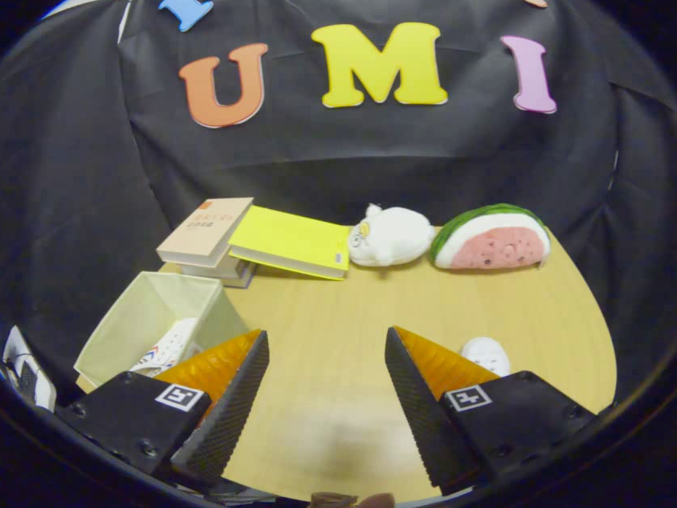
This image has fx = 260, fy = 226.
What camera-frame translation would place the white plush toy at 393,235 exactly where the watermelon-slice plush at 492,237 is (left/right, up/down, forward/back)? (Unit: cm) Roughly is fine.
19 right, 0 down, 8 back
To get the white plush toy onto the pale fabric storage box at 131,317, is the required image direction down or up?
down
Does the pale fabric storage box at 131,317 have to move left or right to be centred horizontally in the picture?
right
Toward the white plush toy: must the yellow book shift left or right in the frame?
right
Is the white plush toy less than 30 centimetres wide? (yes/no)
Yes
